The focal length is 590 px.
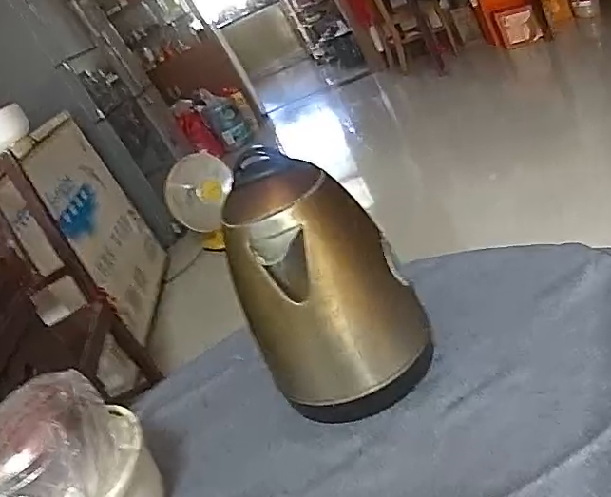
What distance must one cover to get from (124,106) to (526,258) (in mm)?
2866

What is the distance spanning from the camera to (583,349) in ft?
1.560

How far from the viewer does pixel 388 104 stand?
137.20 inches

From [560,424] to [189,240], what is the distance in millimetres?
2614

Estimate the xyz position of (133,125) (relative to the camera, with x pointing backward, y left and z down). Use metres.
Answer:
(-3.058, 0.895, -0.698)

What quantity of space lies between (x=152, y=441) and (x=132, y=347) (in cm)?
108.5

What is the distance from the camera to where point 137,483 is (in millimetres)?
469

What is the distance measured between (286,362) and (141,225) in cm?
224.9

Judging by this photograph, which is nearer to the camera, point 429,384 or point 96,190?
point 429,384

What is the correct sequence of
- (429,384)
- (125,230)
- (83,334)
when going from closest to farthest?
(429,384), (83,334), (125,230)

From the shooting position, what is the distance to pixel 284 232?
0.465 metres

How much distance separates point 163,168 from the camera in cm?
318.6

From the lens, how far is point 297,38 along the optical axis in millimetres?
4535

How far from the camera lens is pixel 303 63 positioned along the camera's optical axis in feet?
15.084

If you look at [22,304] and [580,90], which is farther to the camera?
[580,90]

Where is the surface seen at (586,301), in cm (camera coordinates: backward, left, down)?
(-52.6, -27.5, 3.5)

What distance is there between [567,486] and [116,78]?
330.9 cm

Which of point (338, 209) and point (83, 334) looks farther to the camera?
point (83, 334)

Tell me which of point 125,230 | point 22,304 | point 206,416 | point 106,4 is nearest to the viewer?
point 206,416

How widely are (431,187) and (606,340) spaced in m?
1.881

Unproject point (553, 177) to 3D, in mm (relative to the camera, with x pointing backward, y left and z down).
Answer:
(-2023, -909, -306)

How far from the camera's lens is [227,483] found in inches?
20.13

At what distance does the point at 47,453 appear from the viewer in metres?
0.417
